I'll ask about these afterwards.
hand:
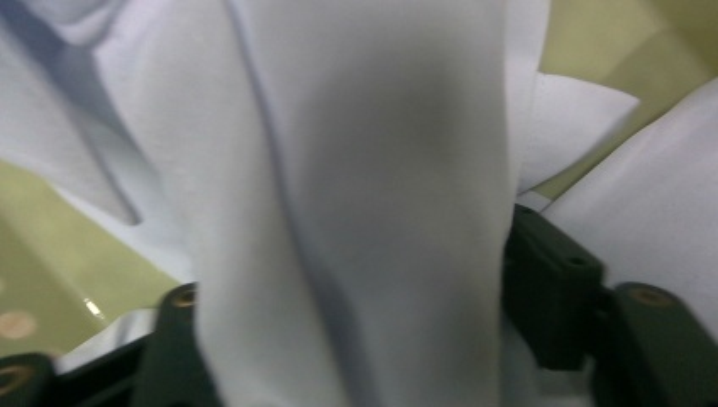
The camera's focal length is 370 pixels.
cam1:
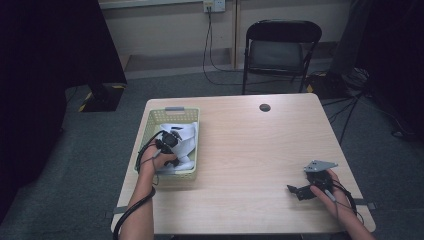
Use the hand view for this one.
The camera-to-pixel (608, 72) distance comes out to 4.0 in.
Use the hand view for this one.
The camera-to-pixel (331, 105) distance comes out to 3.1 in.
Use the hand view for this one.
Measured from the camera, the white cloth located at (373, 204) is 3.2 in away.
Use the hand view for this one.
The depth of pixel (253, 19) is 3.2 in.
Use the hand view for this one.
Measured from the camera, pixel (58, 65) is 3.5 in away.
